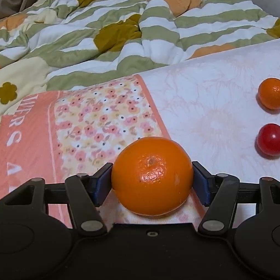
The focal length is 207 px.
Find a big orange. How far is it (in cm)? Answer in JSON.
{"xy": [152, 175], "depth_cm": 12.1}
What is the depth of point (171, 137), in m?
0.20
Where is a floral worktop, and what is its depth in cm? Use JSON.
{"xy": [208, 99], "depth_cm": 22.3}
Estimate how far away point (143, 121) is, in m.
0.21
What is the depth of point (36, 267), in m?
0.04
